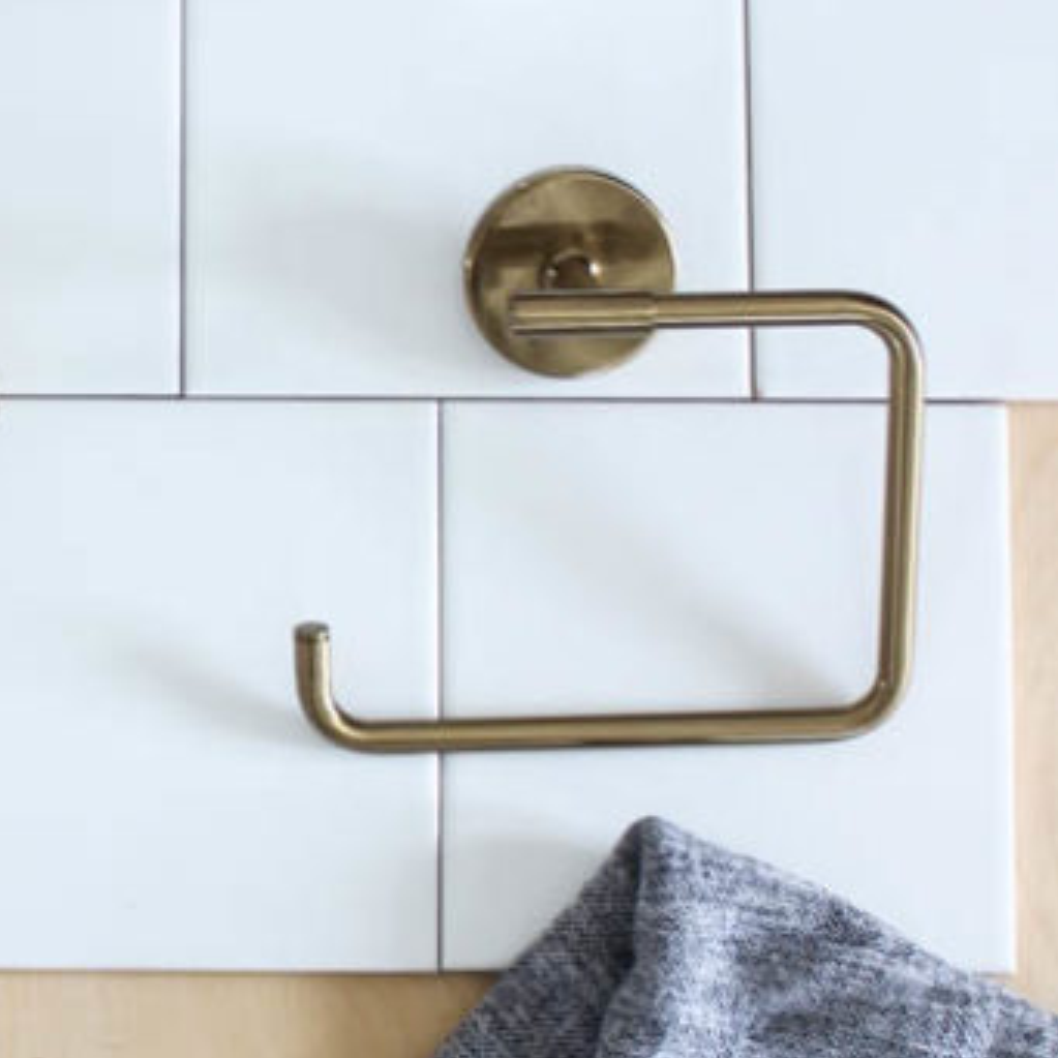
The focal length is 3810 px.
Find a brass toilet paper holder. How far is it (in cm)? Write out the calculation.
Position in the image: (594, 318)
Edges: (622, 178), (665, 743)
Apparent span = sqrt((665 - 622)^2 + (743 - 178)^2) = 567 px
Real span: about 14.6 cm
Distance = focal length * real span / apparent span = 3810 * 14.6 / 567 = 98.1 cm
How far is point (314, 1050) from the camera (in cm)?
99.2
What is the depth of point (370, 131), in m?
1.001
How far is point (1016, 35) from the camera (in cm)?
100.5
